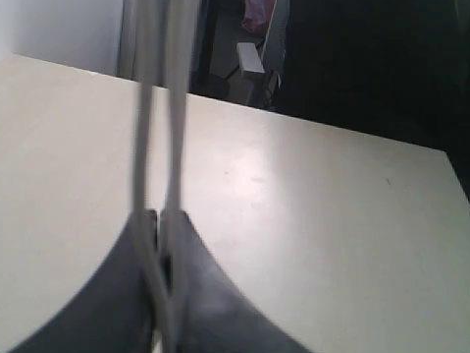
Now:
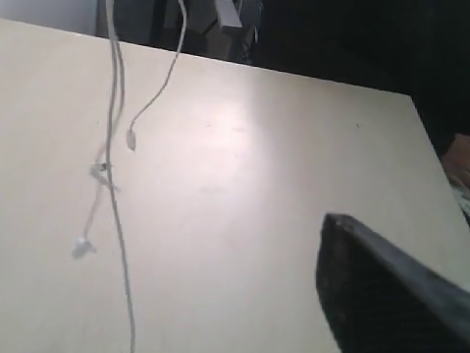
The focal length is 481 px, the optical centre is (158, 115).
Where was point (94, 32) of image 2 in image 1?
[115, 73]
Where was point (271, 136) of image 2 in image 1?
[293, 188]
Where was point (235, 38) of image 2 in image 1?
[256, 84]
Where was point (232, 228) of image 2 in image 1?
[247, 290]
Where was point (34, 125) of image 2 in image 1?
[42, 164]
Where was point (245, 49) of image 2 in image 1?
[268, 95]
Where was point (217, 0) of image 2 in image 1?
[239, 45]
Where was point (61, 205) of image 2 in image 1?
[61, 253]
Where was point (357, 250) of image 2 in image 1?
on the gripper
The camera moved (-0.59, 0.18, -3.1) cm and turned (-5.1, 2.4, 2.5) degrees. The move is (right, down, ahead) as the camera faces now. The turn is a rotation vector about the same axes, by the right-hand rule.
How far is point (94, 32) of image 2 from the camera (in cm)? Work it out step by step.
Same point in image 1: (115, 73)
Lens distortion: small
With the camera's turn undone = (115, 73) rotated by (5.1, -2.4, -2.5) degrees = (91, 32)
Disparity in x = 91 - 94 = -3 px, too small to triangulate
Estimated depth ~ 142.9 cm
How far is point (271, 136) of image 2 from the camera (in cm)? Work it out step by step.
Same point in image 1: (293, 188)
Lens distortion: small
With the camera's turn undone = (293, 188) rotated by (5.1, -2.4, -2.5) degrees = (272, 139)
Disparity in y = 139 - 136 = 3 px, too small to triangulate
Estimated depth ~ 61.9 cm
